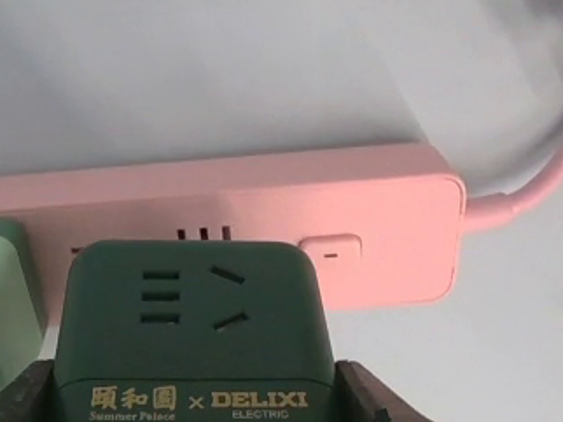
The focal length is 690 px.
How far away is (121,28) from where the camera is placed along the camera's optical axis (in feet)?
0.668

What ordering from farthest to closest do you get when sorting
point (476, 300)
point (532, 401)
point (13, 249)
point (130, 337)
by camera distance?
point (532, 401) → point (476, 300) → point (13, 249) → point (130, 337)

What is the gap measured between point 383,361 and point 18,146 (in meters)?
0.151

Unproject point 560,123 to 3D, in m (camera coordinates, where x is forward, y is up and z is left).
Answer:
(0.227, 0.026, -0.086)

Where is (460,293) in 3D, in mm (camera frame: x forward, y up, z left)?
(248, -30, -63)

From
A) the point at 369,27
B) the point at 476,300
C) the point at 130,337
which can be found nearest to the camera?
the point at 130,337

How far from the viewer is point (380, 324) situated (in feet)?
0.826

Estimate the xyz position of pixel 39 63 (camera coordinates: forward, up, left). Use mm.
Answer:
(205, 44, 73)

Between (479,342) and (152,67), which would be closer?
(152,67)

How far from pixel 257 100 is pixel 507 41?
0.247 feet

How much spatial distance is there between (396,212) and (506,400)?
0.109 metres

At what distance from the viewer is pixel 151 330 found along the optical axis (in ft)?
0.434

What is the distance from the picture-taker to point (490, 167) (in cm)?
23.0

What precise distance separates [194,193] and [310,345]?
82 millimetres

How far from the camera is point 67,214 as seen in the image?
201mm

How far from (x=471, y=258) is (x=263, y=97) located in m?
0.092

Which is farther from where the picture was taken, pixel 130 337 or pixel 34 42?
pixel 34 42

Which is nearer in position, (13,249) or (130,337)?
(130,337)

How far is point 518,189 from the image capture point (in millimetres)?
234

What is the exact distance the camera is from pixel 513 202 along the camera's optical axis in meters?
0.228

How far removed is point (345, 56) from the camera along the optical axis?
213 millimetres

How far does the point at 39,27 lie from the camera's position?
7.92 inches
